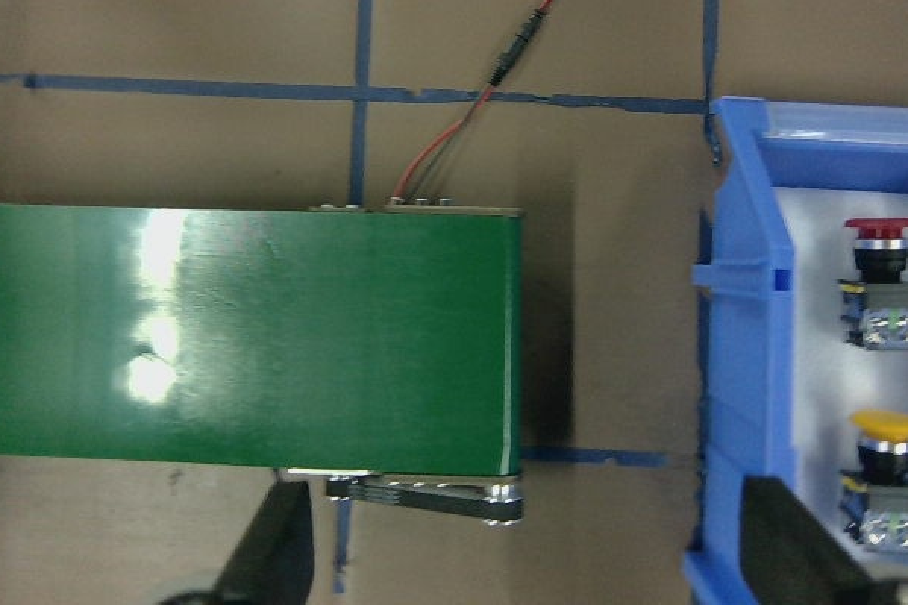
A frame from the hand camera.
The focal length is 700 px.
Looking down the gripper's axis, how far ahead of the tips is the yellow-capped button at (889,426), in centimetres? 24.2 centimetres.
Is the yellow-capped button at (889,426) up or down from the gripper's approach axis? Move the gripper down.
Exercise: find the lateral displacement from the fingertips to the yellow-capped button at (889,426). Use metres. 0.232 metres to the right or so.
